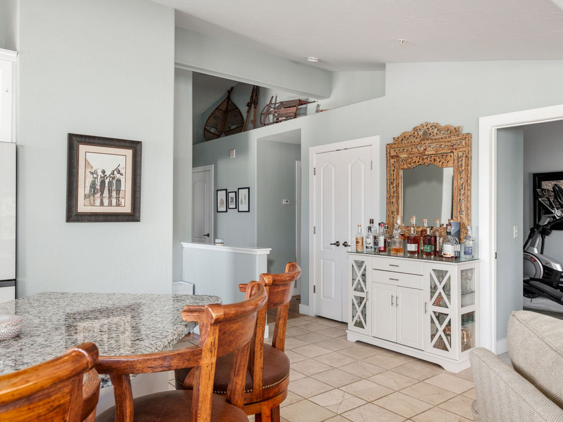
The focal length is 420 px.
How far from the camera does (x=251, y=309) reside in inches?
43.0

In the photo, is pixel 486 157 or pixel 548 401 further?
pixel 486 157

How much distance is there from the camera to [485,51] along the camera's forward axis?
3.44 metres

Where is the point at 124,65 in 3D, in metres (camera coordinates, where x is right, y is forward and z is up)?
(-1.25, 3.38, 1.16)

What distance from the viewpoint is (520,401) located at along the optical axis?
105cm

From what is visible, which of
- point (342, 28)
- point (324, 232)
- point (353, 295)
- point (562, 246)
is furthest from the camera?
point (562, 246)

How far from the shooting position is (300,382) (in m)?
3.28

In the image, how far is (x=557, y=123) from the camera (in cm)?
637

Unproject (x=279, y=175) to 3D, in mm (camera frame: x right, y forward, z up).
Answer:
(-30, 6617, 558)

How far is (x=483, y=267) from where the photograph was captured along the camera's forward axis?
12.4 ft

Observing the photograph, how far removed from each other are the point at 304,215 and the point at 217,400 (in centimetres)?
437

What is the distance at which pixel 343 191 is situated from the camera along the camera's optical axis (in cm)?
503

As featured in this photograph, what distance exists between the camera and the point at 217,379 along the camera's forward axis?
4.80 feet

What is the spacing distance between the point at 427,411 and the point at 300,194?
4537 mm

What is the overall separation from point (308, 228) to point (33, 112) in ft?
11.2

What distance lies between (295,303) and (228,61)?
3553 mm

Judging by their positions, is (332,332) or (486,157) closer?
(486,157)

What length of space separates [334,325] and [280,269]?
1813 mm

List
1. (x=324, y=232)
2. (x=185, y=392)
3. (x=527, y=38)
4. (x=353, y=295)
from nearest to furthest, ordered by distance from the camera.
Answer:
(x=185, y=392)
(x=527, y=38)
(x=353, y=295)
(x=324, y=232)

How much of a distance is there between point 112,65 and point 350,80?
9.77 ft

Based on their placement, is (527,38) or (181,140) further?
(181,140)

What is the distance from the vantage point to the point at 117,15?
3.34m

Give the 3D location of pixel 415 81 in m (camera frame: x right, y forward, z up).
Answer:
(1.35, 4.29, 1.30)
